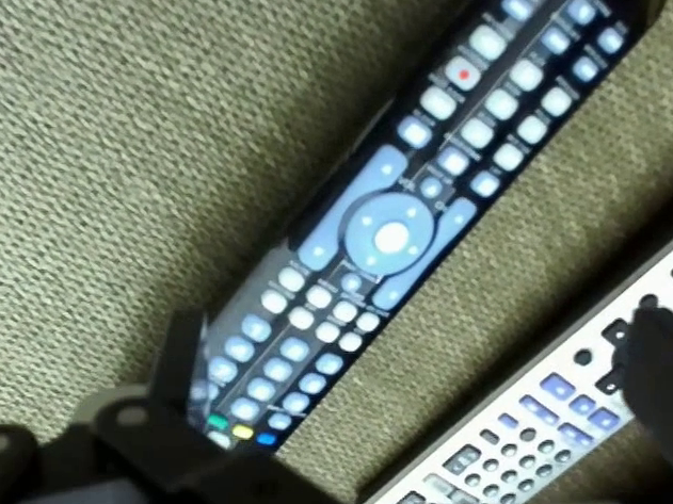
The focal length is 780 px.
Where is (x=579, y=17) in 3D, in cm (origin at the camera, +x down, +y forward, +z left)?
(-5.9, 20.2, -6.1)

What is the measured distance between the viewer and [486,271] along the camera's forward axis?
0.263 metres

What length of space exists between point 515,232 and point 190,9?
126mm

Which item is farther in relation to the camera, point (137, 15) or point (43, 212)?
point (43, 212)

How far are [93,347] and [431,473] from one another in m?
0.130

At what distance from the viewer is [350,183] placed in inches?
8.31

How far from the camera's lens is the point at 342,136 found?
22.7 centimetres

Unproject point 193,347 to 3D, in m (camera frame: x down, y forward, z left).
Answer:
(0.017, 0.137, 0.025)

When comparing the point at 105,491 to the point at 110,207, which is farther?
the point at 110,207

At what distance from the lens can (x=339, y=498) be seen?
0.302 m

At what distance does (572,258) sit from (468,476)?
89 millimetres

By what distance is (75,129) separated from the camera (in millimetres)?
209

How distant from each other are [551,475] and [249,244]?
0.150 m

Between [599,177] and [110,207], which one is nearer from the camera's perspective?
[110,207]

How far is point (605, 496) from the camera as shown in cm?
33.5

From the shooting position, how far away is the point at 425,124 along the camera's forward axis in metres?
0.205

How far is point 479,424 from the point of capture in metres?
0.280

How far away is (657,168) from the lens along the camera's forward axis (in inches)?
10.19

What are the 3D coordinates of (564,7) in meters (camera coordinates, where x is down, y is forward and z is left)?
(-0.061, 0.199, -0.057)

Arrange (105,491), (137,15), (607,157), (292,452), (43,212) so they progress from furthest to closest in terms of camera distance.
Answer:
(292,452)
(607,157)
(43,212)
(137,15)
(105,491)

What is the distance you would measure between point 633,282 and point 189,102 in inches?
5.90

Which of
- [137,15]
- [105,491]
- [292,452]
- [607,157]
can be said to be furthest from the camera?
[292,452]

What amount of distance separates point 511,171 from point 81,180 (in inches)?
4.72
